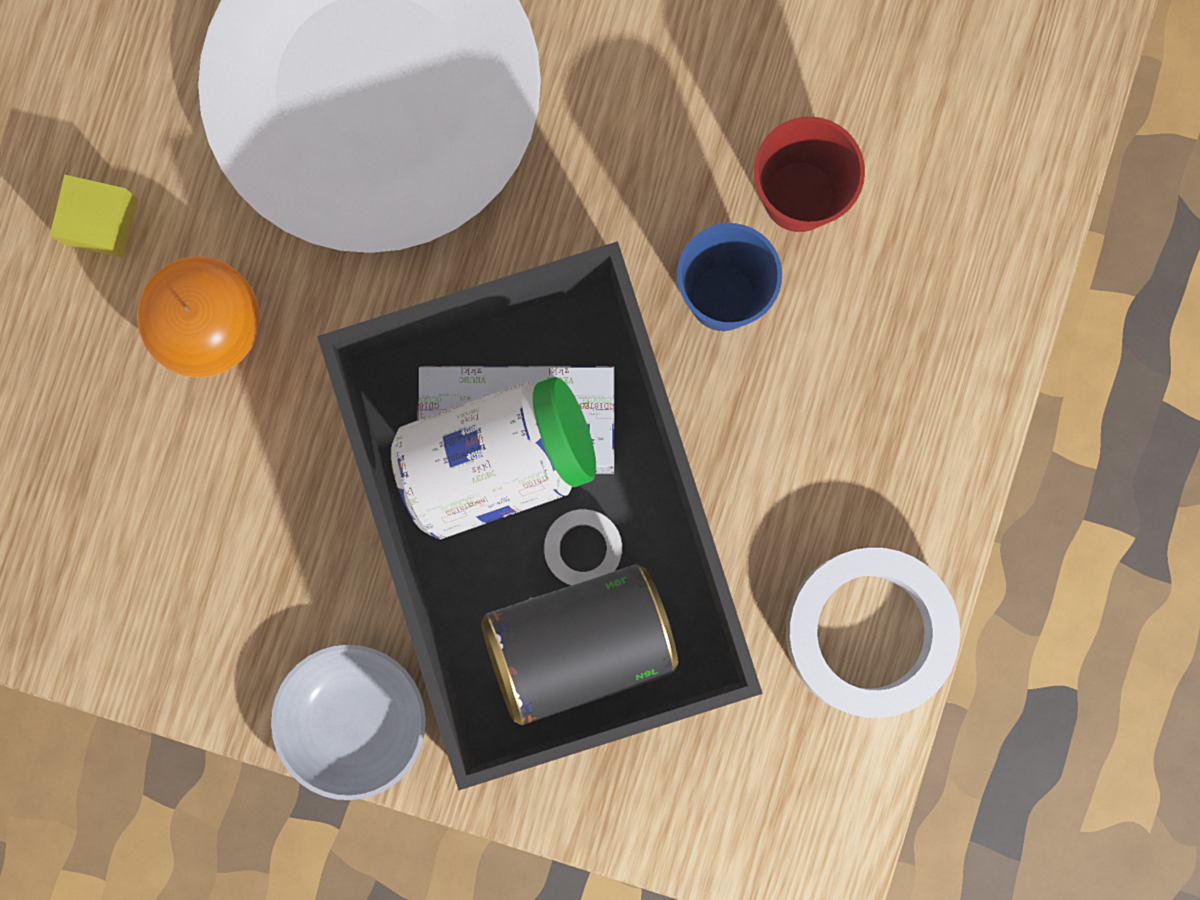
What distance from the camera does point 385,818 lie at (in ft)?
7.623

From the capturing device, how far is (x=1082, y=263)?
235.1cm

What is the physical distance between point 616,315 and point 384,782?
35.0 cm

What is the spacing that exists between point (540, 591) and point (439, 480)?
0.175m

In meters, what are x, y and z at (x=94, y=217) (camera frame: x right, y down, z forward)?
(-0.337, -0.155, 1.687)

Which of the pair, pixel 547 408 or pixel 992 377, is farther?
pixel 992 377

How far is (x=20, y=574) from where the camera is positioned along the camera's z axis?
1.714m

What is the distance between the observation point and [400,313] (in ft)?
5.256

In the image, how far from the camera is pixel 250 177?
1.710 metres

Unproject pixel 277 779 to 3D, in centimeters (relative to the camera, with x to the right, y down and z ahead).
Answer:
(-29.7, 30.3, 232.7)

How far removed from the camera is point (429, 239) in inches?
66.98

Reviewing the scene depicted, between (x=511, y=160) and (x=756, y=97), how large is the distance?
17.5cm

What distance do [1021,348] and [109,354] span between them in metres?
0.620

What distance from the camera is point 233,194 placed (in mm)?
1730

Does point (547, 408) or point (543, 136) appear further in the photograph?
point (543, 136)

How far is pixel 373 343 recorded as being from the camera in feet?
5.444

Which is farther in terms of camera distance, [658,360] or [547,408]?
[658,360]
